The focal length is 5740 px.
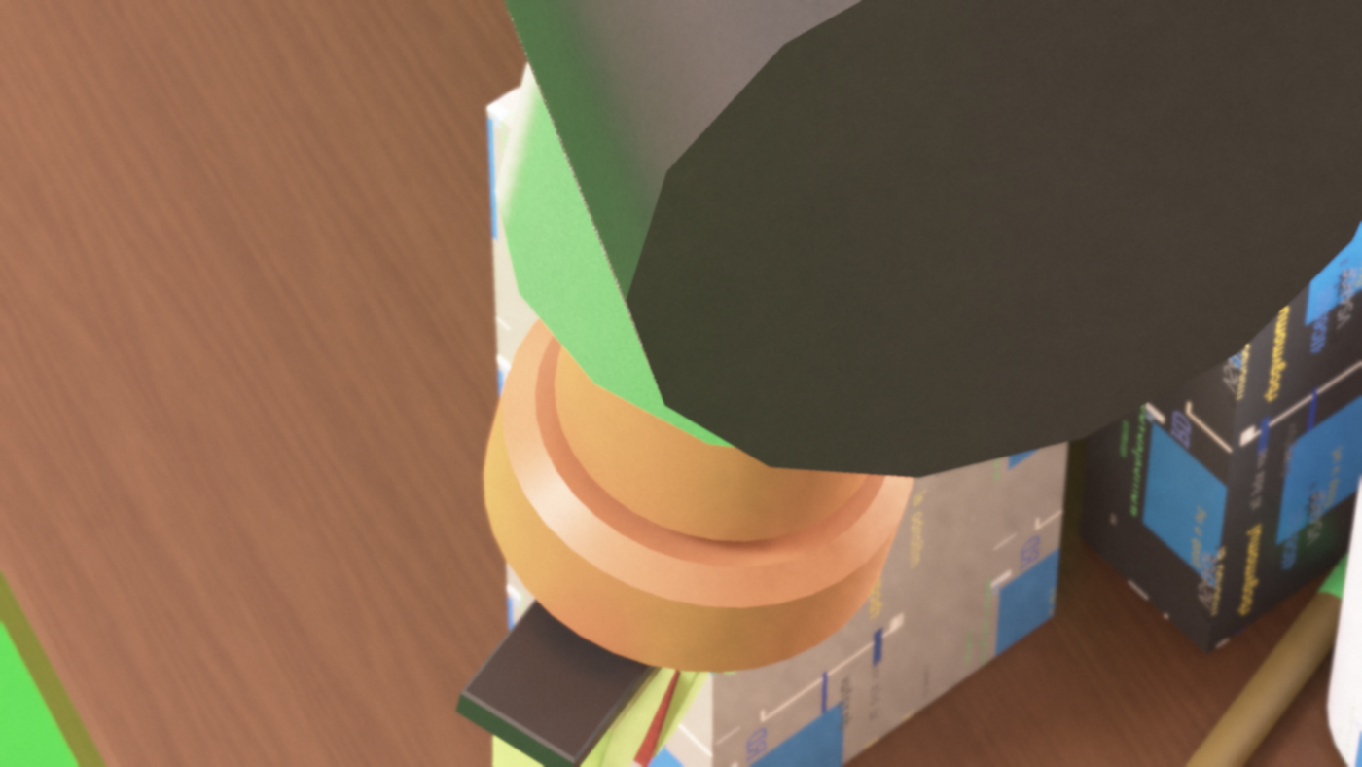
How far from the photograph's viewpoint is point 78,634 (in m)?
1.185

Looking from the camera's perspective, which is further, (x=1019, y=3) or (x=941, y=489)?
(x=941, y=489)

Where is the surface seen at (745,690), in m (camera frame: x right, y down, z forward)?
(0.013, 0.060, 1.114)

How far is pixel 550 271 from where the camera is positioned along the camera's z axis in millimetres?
761

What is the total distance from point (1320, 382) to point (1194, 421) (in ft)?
0.086

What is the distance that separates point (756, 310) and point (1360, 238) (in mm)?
429

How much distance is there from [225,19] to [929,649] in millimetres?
245

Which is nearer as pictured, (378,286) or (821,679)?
(821,679)

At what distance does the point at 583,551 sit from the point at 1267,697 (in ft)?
1.253

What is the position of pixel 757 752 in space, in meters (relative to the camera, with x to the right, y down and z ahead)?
(0.015, 0.073, 1.134)

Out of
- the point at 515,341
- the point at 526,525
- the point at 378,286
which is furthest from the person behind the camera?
the point at 378,286

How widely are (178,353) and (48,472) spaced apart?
41 mm

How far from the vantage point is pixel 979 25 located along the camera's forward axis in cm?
66.8

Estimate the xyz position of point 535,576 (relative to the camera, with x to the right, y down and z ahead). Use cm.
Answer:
(-2.1, 2.8, 82.0)

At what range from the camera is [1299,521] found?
1169 mm

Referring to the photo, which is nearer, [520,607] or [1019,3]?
[1019,3]

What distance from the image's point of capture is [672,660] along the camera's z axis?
0.819 m

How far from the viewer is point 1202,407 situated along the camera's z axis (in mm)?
1128

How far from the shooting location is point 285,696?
117.5 cm

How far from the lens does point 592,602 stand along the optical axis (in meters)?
0.814

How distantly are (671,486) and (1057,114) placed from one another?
13.0cm

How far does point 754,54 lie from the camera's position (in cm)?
66.3

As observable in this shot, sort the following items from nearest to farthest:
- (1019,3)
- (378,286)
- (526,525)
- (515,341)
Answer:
(1019,3) → (526,525) → (515,341) → (378,286)
